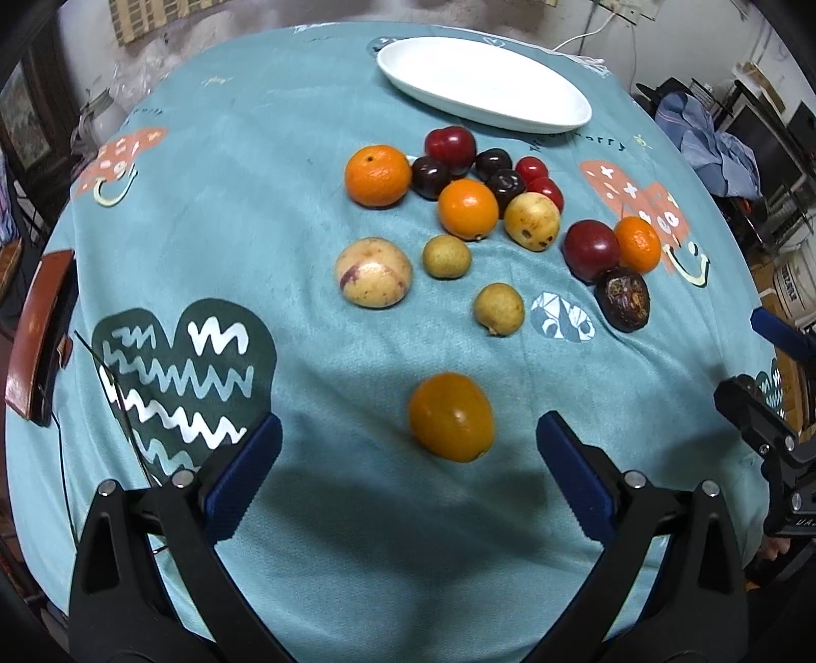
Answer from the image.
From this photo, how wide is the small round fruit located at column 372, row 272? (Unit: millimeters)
39 mm
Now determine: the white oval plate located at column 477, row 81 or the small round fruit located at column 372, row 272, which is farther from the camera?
The white oval plate
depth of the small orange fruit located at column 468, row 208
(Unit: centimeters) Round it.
17 cm
